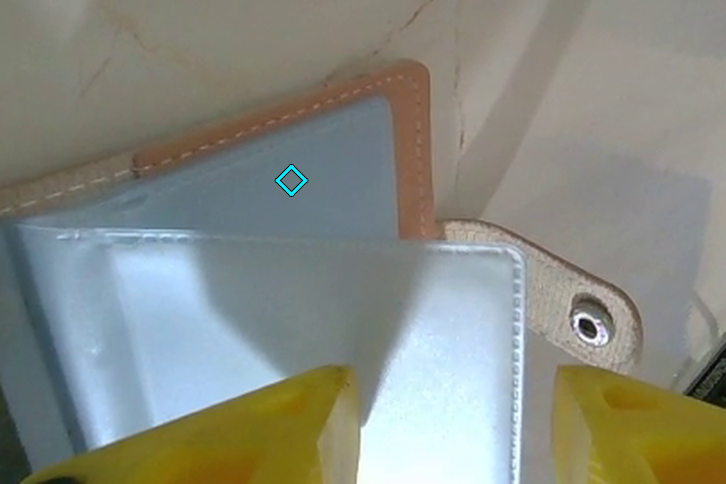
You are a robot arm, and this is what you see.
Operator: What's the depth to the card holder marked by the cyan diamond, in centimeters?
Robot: 12.1 centimeters
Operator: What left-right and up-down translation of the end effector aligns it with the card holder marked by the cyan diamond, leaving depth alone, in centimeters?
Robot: 2.8 centimeters to the left, 1.3 centimeters up
